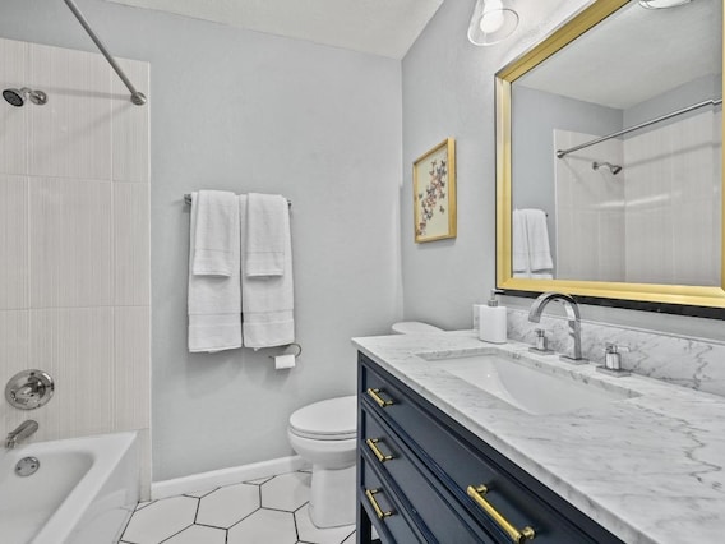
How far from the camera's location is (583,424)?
575mm

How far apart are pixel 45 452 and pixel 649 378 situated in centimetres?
212

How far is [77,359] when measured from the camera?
1.57 meters

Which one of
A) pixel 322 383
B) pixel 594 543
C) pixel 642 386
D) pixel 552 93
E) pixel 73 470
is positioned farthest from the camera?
pixel 322 383

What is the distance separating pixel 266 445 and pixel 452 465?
150cm

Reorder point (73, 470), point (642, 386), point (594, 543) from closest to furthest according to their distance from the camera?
point (594, 543), point (642, 386), point (73, 470)

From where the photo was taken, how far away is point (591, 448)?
494mm

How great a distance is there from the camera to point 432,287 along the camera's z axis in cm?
186

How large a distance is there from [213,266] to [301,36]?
1.36m

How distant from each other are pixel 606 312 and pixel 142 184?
1.92 m

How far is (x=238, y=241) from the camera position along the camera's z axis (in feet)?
5.84

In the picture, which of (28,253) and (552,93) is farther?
(28,253)

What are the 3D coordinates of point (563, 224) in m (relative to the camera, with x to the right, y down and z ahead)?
(0.62, -0.15, 1.11)

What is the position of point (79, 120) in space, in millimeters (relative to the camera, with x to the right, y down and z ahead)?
(-1292, -691, 1584)

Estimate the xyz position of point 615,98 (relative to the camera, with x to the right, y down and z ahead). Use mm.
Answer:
(672, -459, 953)

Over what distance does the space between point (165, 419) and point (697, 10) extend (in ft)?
7.65

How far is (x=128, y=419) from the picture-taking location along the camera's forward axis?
1639 mm

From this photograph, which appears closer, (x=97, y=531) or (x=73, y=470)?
(x=97, y=531)

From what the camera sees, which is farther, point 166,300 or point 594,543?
point 166,300

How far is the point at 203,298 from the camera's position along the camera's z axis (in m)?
1.71

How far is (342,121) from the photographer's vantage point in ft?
6.80

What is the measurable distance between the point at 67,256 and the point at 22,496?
38.7 inches

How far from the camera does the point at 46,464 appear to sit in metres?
1.43
